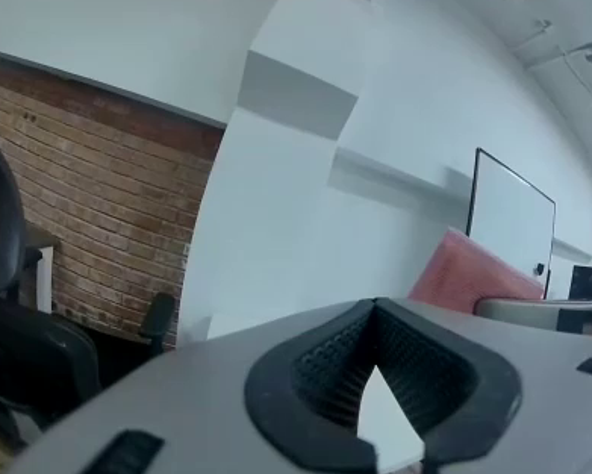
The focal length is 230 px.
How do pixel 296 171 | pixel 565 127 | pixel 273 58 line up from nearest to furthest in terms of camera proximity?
pixel 273 58, pixel 296 171, pixel 565 127

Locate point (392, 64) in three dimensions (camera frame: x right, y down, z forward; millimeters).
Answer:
(449, -885, 881)

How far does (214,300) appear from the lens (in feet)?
2.760

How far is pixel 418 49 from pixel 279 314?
60.56 inches

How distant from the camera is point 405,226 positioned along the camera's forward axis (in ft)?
3.736

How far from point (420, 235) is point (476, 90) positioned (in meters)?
1.097

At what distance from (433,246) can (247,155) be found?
111.3 centimetres

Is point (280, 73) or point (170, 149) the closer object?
point (280, 73)

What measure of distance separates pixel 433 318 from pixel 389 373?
36mm

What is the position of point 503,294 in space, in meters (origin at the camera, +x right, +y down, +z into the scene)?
(0.138, 0.048, 0.117)

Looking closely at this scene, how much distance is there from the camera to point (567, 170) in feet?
4.308

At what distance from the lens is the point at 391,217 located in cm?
112.1

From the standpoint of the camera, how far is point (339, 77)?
657 mm

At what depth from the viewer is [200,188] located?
971 millimetres

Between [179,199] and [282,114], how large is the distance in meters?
0.551

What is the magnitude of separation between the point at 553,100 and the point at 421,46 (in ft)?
6.975

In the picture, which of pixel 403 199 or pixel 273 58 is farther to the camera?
pixel 403 199

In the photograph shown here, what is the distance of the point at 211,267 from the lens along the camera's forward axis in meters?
0.828

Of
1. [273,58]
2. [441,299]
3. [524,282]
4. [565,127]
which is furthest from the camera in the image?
[565,127]

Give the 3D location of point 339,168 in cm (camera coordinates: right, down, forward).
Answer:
(20.1, -32.5, 104.7)

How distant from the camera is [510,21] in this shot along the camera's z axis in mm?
763

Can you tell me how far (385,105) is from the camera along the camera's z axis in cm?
89.9

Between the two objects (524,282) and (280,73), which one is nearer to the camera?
(524,282)
